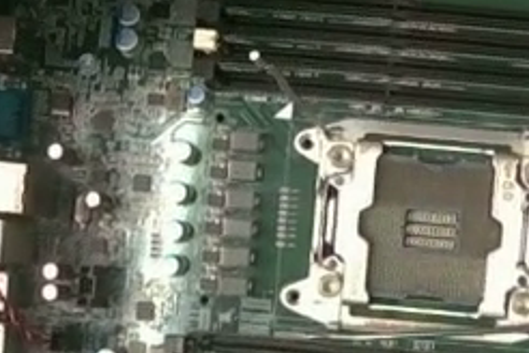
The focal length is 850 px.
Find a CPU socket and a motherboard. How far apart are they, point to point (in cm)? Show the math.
CPU socket: pixel (429, 214), depth ≈ 31.0 cm
Motherboard: pixel (370, 261), depth ≈ 31.0 cm
Offset in the image plane ≈ 2.7 cm
Depth offset = 31.0 − 31.0 = 0.0 cm
Straight-line distance = √(offset in the image plane² + depth offset²) = √(2.7² + 0.0²) = 2.7 cm
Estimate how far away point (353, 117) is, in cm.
31.2
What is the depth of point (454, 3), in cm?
31.1
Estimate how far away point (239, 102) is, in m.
0.312
